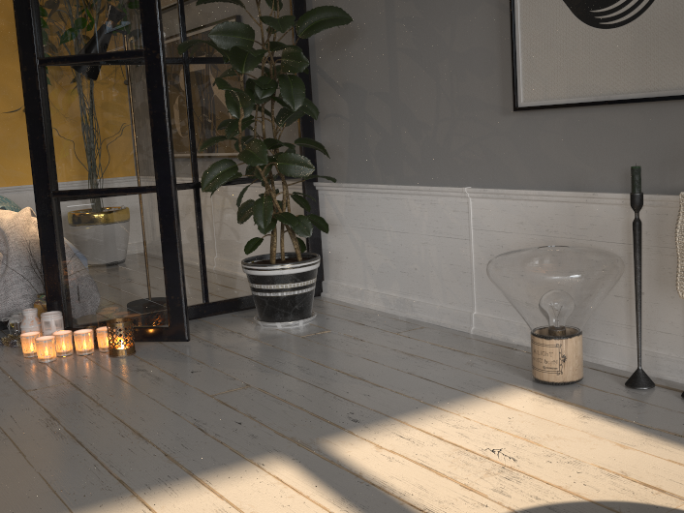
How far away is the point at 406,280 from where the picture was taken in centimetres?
388

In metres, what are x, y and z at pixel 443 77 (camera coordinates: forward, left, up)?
(3.48, -0.41, 0.73)

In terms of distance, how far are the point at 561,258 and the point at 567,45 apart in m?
0.78

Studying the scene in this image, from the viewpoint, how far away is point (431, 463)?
2196 mm

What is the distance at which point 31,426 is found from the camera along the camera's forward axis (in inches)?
106

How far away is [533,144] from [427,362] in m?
0.88

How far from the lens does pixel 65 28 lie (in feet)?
11.6

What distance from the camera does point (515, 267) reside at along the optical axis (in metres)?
2.63

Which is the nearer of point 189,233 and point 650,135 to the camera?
point 650,135

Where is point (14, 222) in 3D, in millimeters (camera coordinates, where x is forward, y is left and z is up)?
(4154, 1583, 167)

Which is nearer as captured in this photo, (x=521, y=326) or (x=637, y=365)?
(x=637, y=365)

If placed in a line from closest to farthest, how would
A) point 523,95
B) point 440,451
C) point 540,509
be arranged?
point 540,509 < point 440,451 < point 523,95

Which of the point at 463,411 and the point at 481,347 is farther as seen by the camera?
the point at 481,347

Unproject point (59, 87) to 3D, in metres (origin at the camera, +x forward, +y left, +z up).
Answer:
(3.58, 1.18, 0.71)

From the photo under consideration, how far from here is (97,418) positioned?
2728 millimetres

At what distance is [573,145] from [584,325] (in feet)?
2.08

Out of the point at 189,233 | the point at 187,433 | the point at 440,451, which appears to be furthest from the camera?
the point at 189,233

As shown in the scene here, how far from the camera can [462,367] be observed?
3.03 metres

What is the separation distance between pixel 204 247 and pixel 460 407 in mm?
1881

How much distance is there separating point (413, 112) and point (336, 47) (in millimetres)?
664

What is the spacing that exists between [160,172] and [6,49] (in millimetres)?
3177

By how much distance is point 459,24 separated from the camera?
3353 millimetres

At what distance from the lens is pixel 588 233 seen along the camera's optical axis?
9.67 feet
